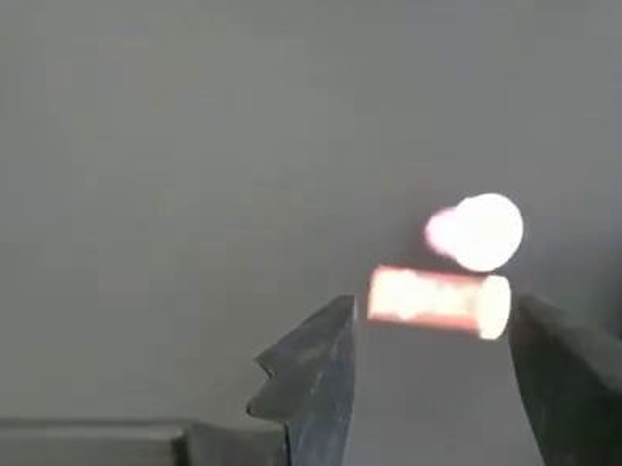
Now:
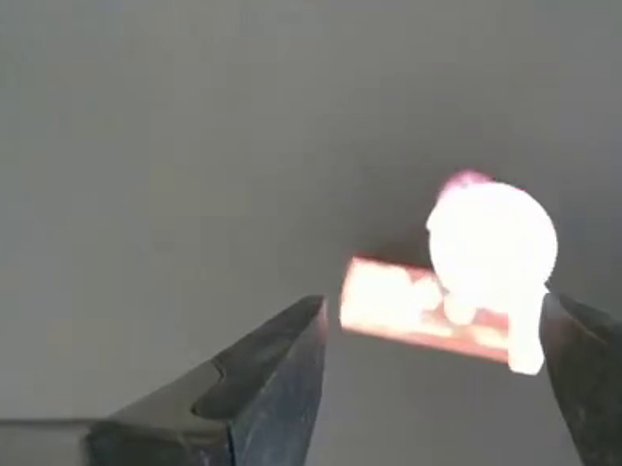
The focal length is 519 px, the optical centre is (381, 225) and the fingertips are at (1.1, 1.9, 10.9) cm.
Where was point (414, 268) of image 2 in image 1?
[418, 269]
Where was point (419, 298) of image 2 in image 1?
[421, 292]
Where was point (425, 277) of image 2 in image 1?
[426, 275]
